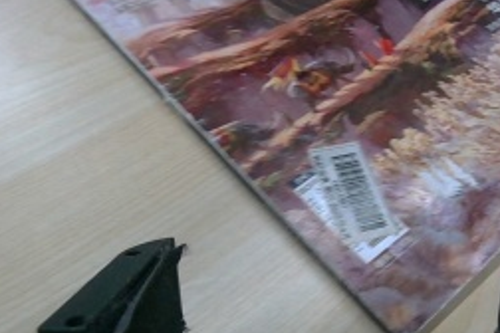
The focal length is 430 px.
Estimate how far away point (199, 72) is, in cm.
17.2
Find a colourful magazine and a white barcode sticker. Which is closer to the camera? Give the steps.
Colourful magazine: pixel (411, 113), depth ~ 16.9 cm
White barcode sticker: pixel (362, 219), depth ~ 14.3 cm
Compare the depths: 14.3 < 16.9
Closer to the camera: white barcode sticker
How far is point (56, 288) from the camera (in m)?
0.13
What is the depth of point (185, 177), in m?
0.15
